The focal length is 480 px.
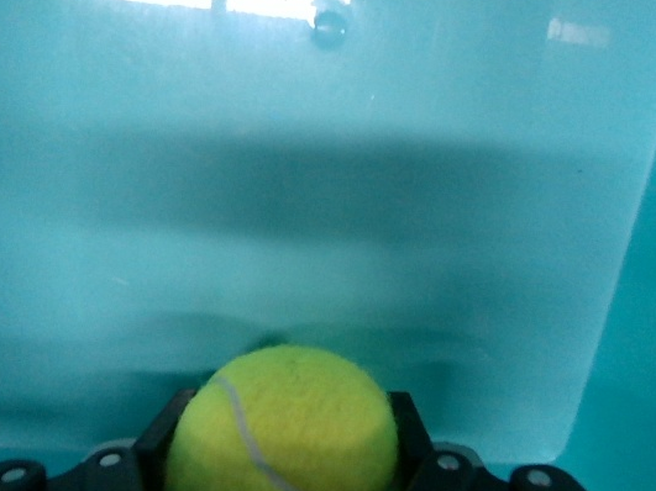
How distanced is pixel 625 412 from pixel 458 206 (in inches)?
3.69

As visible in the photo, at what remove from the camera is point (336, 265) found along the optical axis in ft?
0.529

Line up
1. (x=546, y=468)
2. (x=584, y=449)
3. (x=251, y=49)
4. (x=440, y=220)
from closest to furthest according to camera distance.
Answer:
(x=546, y=468) → (x=251, y=49) → (x=440, y=220) → (x=584, y=449)

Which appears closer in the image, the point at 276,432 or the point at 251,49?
the point at 276,432

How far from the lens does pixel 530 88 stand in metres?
0.149

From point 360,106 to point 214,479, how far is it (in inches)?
4.32

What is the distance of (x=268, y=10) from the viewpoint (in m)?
0.136

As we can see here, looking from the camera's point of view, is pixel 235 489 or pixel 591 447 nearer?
pixel 235 489

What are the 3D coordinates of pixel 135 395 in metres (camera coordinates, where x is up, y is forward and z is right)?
(-0.053, 0.170, -0.069)

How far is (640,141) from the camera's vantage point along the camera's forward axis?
0.157 m

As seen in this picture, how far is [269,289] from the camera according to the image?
0.531 feet

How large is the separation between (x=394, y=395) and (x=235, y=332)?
0.058m

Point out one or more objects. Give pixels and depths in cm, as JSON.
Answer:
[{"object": "tennis ball", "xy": [284, 442], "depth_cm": 11.7}]

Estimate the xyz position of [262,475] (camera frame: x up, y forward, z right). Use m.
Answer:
(-0.054, 0.113, -0.015)

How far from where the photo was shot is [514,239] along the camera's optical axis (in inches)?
6.44

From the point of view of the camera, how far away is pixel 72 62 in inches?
5.33

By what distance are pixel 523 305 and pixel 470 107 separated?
0.241ft

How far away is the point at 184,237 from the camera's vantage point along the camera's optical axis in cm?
15.4
